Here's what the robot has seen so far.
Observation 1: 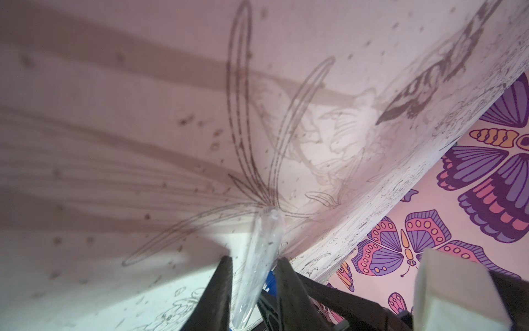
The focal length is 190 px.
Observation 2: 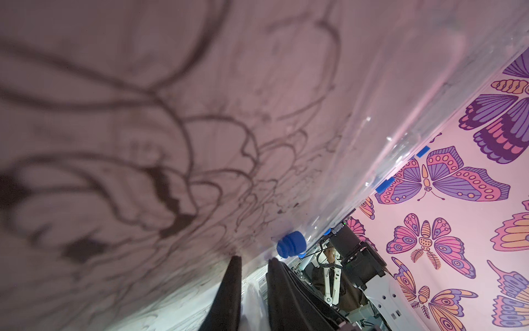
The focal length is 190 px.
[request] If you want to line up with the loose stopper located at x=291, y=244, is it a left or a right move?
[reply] Hmm, right.
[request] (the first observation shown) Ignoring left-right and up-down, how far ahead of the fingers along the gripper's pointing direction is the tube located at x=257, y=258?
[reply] 0.012 metres in the pointing direction.
